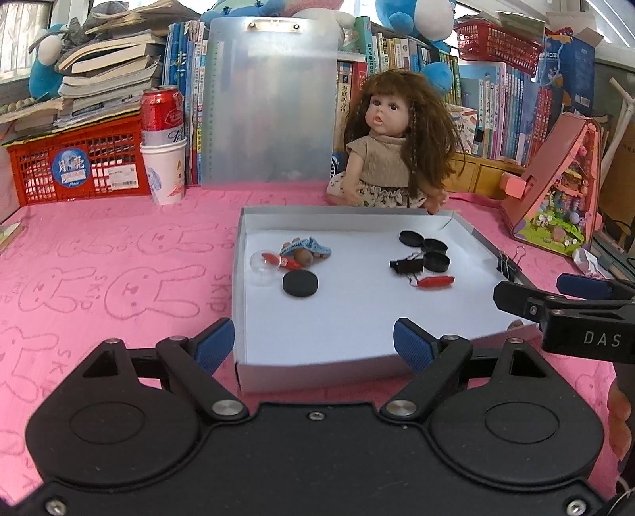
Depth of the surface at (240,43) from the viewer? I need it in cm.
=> 39.7 centimetres
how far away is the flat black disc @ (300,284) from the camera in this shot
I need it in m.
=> 0.273 metres
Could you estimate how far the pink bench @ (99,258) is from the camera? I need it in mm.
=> 285 millimetres
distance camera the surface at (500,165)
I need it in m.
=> 0.544 metres
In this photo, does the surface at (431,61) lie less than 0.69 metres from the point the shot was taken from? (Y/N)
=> Y
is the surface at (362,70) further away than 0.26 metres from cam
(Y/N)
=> Y
